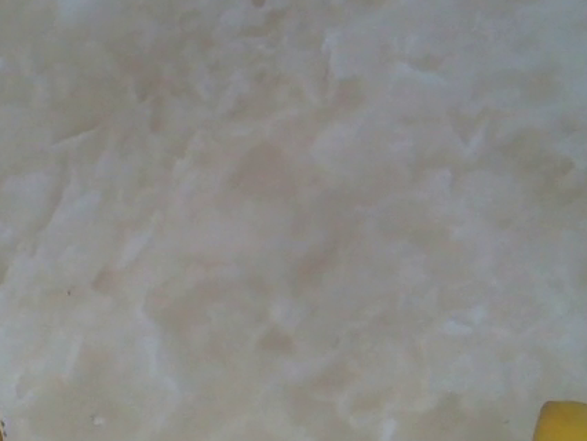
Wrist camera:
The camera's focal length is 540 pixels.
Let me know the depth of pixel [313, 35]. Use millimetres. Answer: I'd say 247 millimetres.
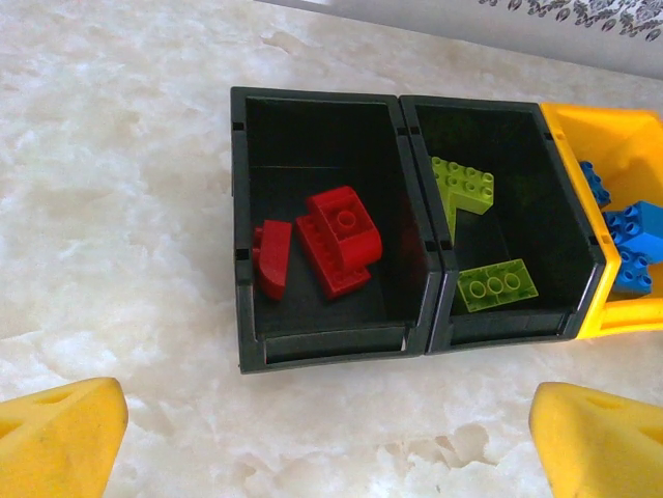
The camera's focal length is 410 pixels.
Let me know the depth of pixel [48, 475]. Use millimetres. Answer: I'd say 70 millimetres.
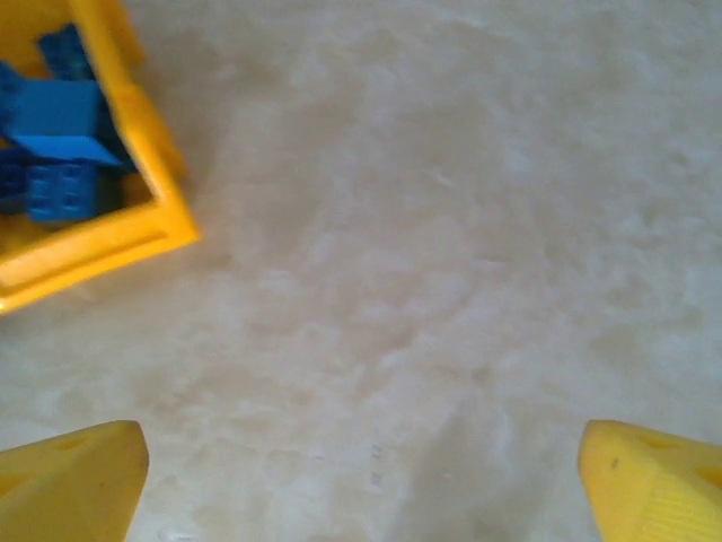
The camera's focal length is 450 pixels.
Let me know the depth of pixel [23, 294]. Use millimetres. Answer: I'd say 229 millimetres.
